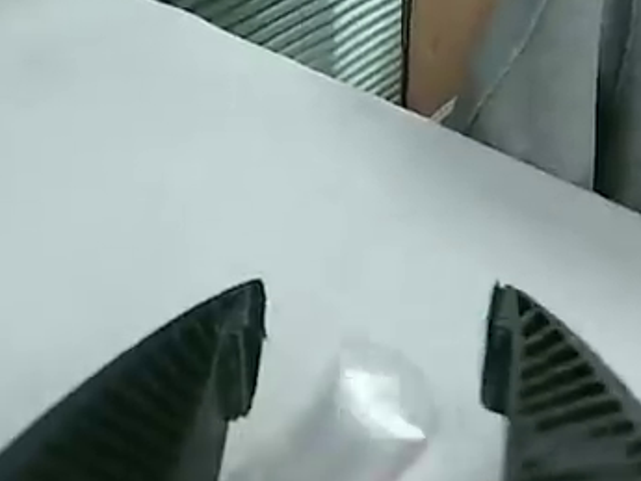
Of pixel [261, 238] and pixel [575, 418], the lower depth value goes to pixel [575, 418].
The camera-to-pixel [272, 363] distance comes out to 447 mm.
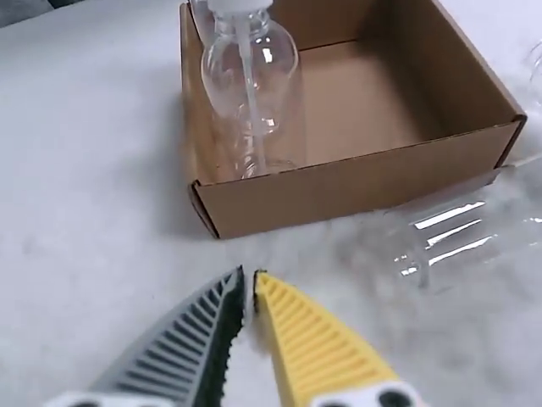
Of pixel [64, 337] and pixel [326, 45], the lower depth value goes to pixel [64, 337].
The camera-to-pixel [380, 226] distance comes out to 227 mm.
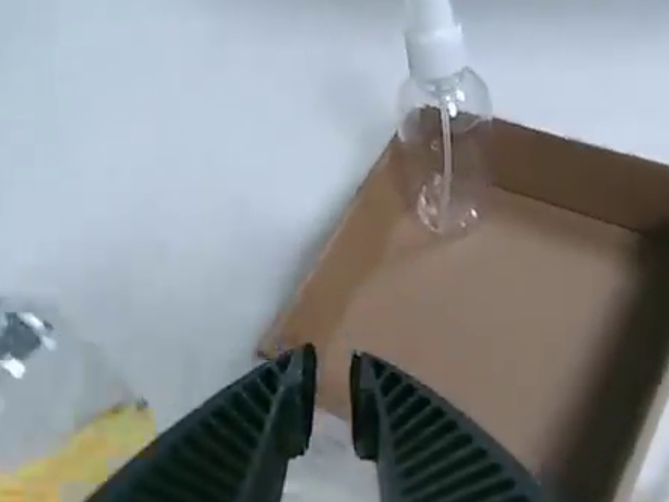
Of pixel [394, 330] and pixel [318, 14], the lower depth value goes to pixel [394, 330].
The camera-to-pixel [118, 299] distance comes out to 406 mm.
